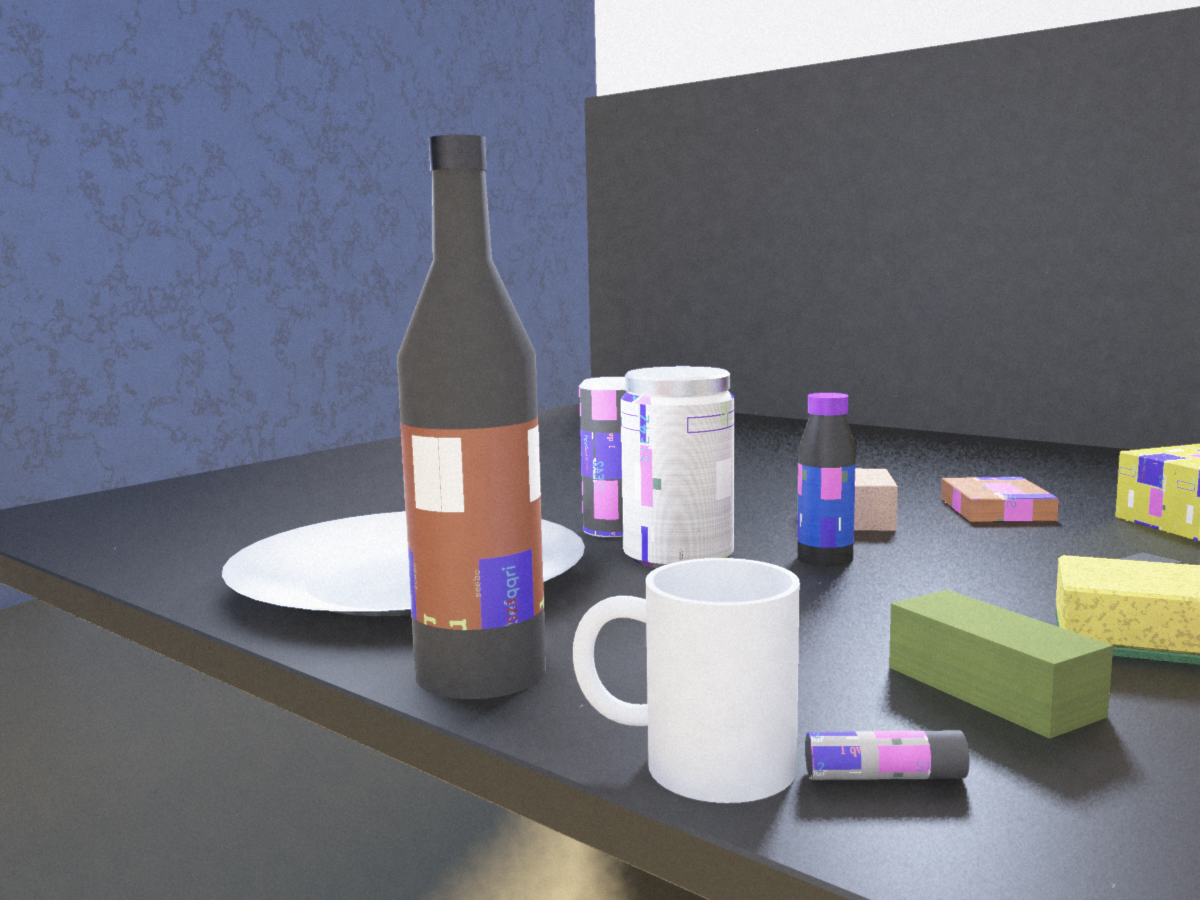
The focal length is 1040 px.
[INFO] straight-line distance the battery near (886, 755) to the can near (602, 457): 0.44 meters
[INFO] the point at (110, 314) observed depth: 2.89 meters
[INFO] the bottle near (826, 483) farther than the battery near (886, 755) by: 0.32 meters
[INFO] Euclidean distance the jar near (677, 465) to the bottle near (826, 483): 0.11 meters
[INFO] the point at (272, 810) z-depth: 1.66 meters
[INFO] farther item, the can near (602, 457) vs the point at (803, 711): The can near (602, 457)
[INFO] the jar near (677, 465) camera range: 0.78 meters
